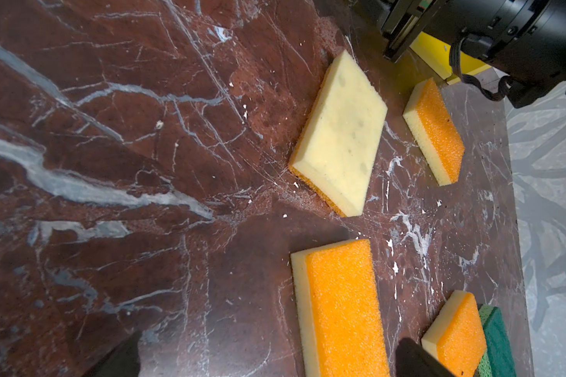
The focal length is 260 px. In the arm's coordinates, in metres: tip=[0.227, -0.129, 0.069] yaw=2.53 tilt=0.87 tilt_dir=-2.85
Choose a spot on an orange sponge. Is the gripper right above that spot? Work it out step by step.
Orange sponge: pixel (347, 371)
Going straight down, the gripper lands at: (196, 322)
Gap right in the image ≈ 0.102 m
Gap up in the image ≈ -0.041 m
Image right, in the arm's axes = (cos(yaw), sin(yaw)) = (cos(2.53), sin(2.53)) = (-0.819, 0.574)
Image up, in the arm's axes = (-sin(yaw), cos(yaw)) = (-0.574, -0.819)
Move = gap right · image right + gap up · image up = 0.102 · (-0.819, 0.574) + (-0.041) · (-0.574, -0.819) = (-0.060, 0.092) m
New position = tip + move = (0.227, -0.129) + (-0.060, 0.092) = (0.167, -0.037) m
Length of the move = √((-0.060)² + 0.092²) = 0.110 m
Lined up (within 0.02 m)? 0.110 ≥ 0.02, so no
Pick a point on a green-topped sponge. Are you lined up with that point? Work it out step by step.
Green-topped sponge: pixel (497, 371)
Going straight down, the gripper lands at: (196, 322)
Gap right in the image ≈ 0.413 m
Gap up in the image ≈ -0.111 m
Image right, in the arm's axes = (cos(yaw), sin(yaw)) = (cos(2.53), sin(2.53)) = (-0.819, 0.574)
Image up, in the arm's axes = (-sin(yaw), cos(yaw)) = (-0.574, -0.819)
Move = gap right · image right + gap up · image up = 0.413 · (-0.819, 0.574) + (-0.111) · (-0.574, -0.819) = (-0.275, 0.328) m
New position = tip + move = (0.227, -0.129) + (-0.275, 0.328) = (-0.048, 0.199) m
Length of the move = √((-0.275)² + 0.328²) = 0.428 m
Lined up (within 0.02 m)? 0.428 ≥ 0.02, so no
